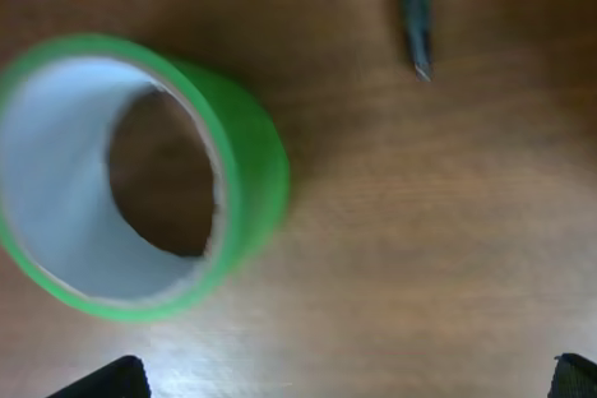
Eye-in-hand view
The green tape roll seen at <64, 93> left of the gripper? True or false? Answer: true
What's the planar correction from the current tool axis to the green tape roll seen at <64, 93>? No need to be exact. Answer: Move 4 inches left and 2 inches up.
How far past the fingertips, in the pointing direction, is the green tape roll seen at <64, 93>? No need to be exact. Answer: Around 3 inches to go.
